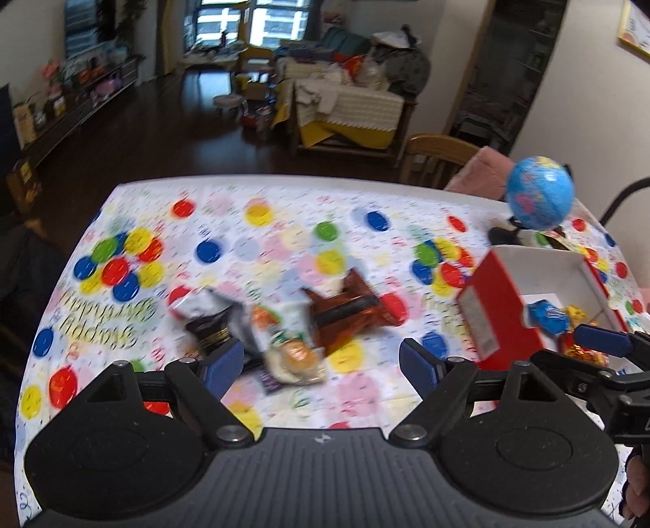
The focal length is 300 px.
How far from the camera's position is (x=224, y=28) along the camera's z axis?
3.247 metres

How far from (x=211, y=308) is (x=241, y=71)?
4.450 m

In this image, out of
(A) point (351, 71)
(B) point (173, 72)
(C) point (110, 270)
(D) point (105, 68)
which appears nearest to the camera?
(C) point (110, 270)

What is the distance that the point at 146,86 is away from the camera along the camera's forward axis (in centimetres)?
300.1

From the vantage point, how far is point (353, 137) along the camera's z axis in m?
1.933

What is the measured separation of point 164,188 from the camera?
1.581 feet

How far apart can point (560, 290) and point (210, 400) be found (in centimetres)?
63.6

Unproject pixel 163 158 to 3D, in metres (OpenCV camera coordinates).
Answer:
(-1.132, -0.798, 1.851)

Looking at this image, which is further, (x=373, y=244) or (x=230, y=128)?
(x=230, y=128)

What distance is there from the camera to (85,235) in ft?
1.236

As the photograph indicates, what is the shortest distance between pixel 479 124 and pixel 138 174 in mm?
3399

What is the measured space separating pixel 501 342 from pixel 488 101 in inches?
157.62

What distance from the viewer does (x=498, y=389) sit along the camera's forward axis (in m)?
0.086

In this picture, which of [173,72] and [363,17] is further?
[173,72]

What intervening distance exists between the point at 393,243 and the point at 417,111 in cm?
187.8

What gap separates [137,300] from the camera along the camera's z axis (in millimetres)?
330

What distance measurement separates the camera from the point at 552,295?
0.473m

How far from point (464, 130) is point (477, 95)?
2.895ft

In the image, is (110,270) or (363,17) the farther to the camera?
(363,17)

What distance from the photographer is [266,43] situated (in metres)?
3.599

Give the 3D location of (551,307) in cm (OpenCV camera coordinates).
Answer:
(37.0, 5.9, 38.7)

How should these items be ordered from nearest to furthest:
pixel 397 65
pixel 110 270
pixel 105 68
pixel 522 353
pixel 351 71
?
pixel 522 353
pixel 110 270
pixel 397 65
pixel 351 71
pixel 105 68

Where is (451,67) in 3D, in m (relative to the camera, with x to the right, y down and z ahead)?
(0.903, -1.418, 1.634)
